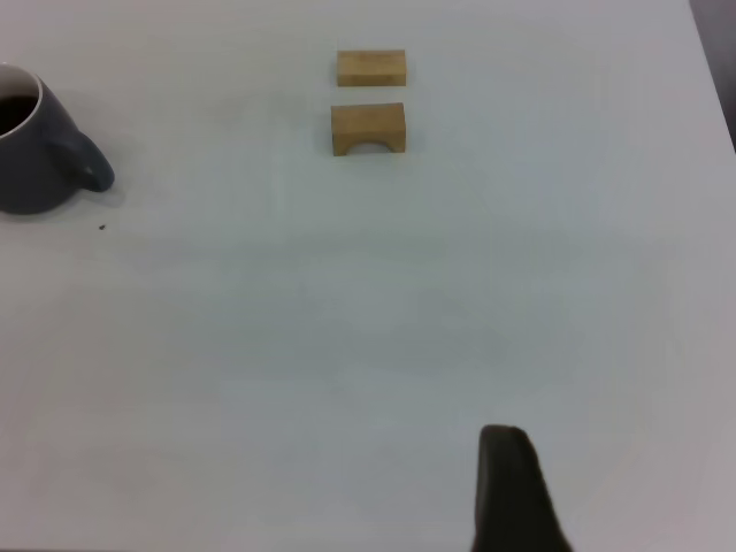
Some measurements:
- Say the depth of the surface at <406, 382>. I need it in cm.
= 48.3
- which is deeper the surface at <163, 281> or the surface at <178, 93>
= surface at <178, 93>
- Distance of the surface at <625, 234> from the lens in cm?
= 54.1
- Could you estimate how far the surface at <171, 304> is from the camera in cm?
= 51.0
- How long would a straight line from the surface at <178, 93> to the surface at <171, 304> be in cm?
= 20.3
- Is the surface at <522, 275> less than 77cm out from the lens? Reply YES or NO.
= YES
